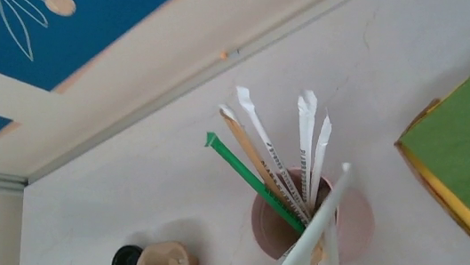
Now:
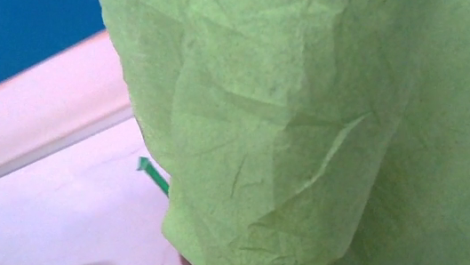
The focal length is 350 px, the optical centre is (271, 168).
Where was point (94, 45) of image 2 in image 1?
[171, 10]
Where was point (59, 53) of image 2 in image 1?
[141, 22]
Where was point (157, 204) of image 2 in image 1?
hidden
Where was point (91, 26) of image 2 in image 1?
out of view
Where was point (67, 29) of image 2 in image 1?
out of view
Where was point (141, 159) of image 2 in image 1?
[209, 134]
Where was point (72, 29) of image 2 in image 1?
out of view
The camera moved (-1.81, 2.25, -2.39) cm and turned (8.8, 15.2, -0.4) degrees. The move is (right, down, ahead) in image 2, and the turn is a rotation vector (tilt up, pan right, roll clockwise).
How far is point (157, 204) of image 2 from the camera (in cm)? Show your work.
In image 1: hidden, so can't triangulate
Depth by eye: about 50.7 cm
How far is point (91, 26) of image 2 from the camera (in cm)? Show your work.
In image 1: out of view, so can't triangulate
Depth by eye: about 46.4 cm
